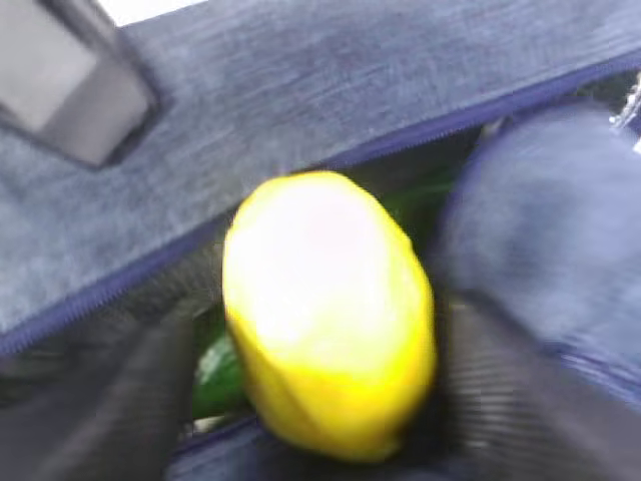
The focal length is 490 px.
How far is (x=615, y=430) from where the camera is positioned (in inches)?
2.42

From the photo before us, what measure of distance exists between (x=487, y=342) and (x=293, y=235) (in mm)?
42

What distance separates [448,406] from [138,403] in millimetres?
52

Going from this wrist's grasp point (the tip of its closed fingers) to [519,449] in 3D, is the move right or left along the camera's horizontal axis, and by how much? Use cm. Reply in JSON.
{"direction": "right", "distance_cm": 2.7}

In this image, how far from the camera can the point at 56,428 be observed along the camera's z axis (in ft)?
0.209

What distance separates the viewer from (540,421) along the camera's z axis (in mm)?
67

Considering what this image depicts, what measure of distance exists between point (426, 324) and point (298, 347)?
1.02 inches

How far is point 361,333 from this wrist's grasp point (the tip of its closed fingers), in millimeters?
29

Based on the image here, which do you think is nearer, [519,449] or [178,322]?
[519,449]

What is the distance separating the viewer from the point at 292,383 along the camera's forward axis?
0.308 ft

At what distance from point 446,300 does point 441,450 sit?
0.096 ft

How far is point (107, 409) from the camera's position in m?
0.070

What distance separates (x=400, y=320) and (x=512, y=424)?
0.103 feet

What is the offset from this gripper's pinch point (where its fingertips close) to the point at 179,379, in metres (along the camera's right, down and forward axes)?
(-0.023, 0.001, -0.037)

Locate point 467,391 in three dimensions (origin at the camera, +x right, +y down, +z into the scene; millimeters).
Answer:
(24, 28, 81)

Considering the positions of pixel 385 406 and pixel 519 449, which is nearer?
pixel 519 449

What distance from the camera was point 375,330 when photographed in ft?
0.310

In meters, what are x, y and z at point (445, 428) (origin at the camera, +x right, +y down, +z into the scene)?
(0.022, 0.037, 0.089)

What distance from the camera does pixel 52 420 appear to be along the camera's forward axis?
0.065 metres

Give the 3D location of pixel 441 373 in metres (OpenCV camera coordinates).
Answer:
(0.022, 0.028, 0.092)

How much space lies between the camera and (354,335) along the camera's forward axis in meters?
0.093

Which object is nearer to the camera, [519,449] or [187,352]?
[519,449]

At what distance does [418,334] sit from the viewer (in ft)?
0.325

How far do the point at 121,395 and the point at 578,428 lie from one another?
0.063m
